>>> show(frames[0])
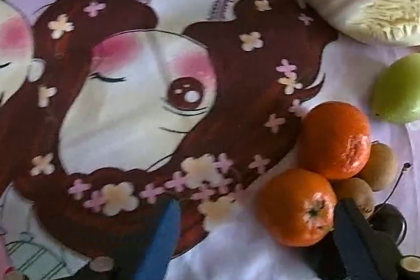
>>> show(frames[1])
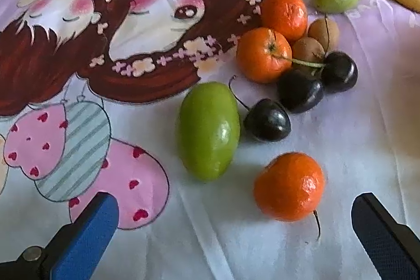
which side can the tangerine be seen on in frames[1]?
right
